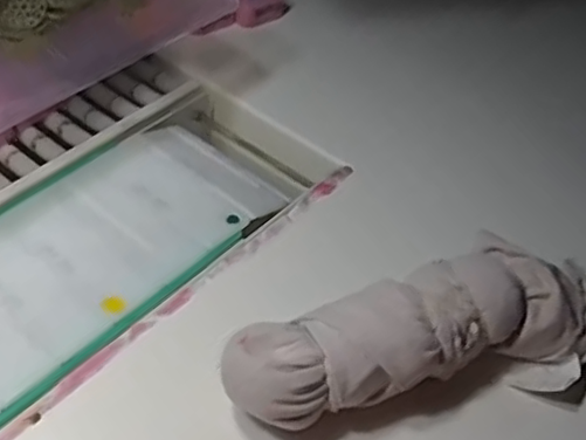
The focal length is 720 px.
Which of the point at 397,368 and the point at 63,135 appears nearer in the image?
the point at 397,368

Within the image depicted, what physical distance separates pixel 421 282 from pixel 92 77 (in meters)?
0.217

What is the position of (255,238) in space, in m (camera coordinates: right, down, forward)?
(-0.025, 0.012, 0.471)

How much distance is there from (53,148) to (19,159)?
1.01 inches

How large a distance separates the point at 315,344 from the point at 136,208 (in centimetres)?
16.3

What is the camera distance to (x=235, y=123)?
1.886ft

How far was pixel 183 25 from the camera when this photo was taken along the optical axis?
0.465 meters

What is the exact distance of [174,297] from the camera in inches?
16.76

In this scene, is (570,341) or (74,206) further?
(74,206)

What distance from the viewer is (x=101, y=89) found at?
21.82 inches

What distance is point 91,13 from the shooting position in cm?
44.3

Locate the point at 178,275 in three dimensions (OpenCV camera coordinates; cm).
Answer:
(-6.9, 3.4, 43.2)

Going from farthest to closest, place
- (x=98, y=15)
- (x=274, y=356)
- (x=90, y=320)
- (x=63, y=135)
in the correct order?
1. (x=63, y=135)
2. (x=98, y=15)
3. (x=90, y=320)
4. (x=274, y=356)

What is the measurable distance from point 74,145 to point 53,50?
0.108 meters

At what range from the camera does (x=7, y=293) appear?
39.9 cm

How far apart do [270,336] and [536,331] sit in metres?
0.147

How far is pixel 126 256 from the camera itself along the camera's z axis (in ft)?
1.413

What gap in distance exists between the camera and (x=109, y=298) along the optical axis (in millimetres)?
408

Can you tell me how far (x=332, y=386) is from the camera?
1.166ft

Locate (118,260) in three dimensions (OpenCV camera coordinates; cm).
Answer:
(-10.5, 2.4, 42.7)

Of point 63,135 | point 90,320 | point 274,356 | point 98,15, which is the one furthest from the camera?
point 63,135

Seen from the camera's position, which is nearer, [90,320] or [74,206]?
[90,320]

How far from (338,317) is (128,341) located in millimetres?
122
